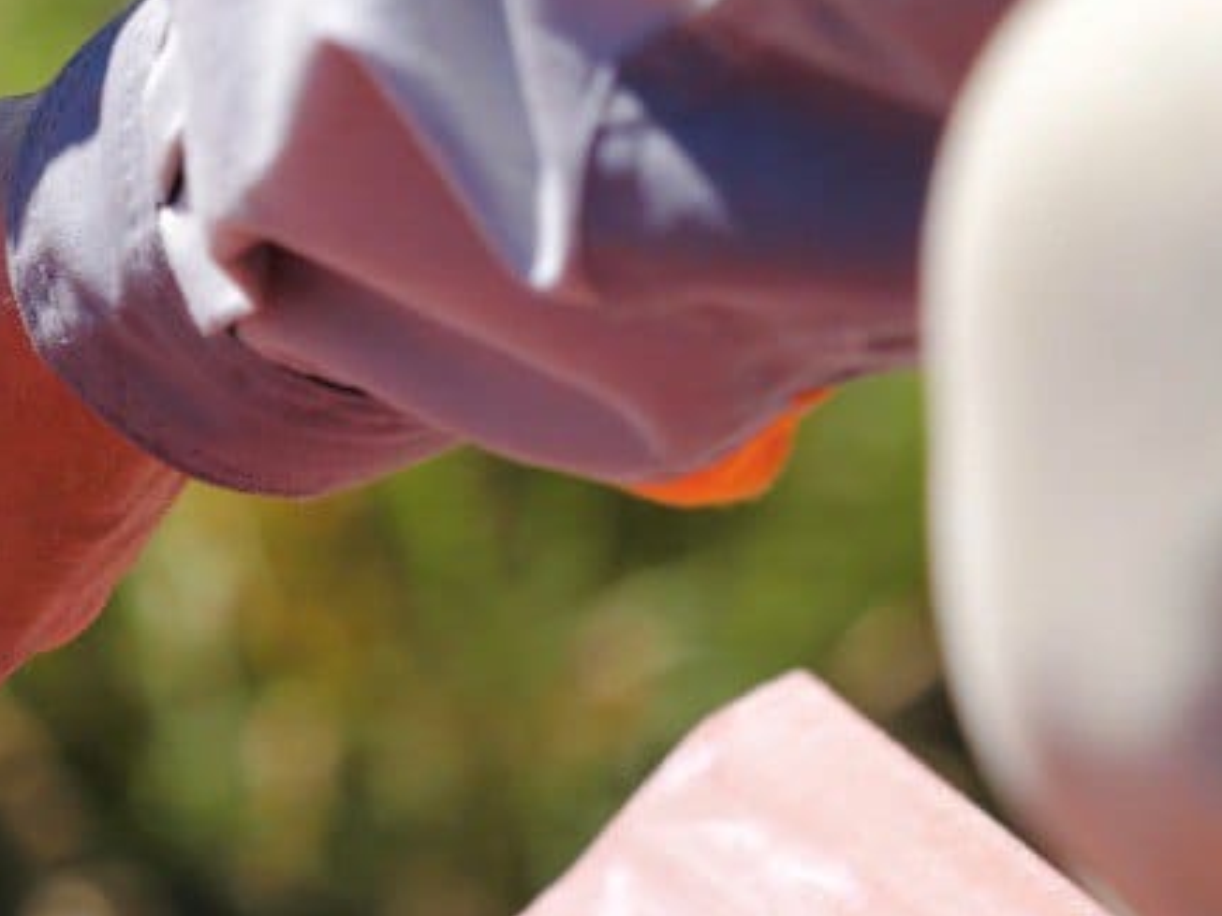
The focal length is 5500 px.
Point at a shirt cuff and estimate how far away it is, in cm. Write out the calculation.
Pixel: (144, 302)
Endpoints: (37, 105), (299, 495)
Size in the image = sqrt((299 - 37)^2 + (495 - 105)^2) = 470 px
True size: about 7.7 cm
Depth = focal length * true size / size in the image = 5500 * 7.7 / 470 = 90.1 cm
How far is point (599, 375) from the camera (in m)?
0.807
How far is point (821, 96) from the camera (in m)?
0.763
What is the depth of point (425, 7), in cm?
78.1
